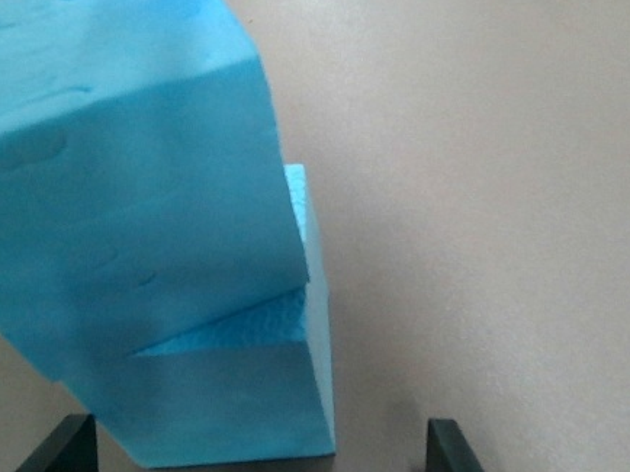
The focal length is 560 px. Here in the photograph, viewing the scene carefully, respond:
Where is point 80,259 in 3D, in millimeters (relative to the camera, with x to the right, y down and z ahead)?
(-45, 4, 106)

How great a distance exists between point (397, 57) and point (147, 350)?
226 millimetres

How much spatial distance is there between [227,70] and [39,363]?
0.266 feet

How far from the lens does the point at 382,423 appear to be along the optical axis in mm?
175

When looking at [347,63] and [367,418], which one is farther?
[347,63]

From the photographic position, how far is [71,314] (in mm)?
115

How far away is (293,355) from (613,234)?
0.470ft

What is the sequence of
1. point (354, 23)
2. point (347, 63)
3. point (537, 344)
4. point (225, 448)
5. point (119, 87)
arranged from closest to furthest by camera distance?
1. point (119, 87)
2. point (225, 448)
3. point (537, 344)
4. point (347, 63)
5. point (354, 23)

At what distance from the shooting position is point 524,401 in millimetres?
174

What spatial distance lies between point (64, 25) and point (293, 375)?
90 mm

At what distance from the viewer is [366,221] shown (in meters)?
0.228

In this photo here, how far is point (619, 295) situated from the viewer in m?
0.193

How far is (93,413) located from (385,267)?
0.370ft

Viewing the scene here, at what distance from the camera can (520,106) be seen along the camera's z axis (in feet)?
0.858

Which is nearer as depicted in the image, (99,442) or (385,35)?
(99,442)

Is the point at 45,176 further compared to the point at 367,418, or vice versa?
the point at 367,418

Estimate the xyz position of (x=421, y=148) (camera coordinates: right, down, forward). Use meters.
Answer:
(0.048, -0.039, 0.252)

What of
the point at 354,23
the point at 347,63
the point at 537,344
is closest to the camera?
the point at 537,344

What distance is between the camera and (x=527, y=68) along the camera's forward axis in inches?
11.00

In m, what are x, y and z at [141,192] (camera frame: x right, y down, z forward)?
(-0.031, -0.008, 0.100)

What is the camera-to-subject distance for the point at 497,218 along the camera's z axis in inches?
8.70

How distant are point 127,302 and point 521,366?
0.126m

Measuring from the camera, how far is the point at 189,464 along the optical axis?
0.558 ft
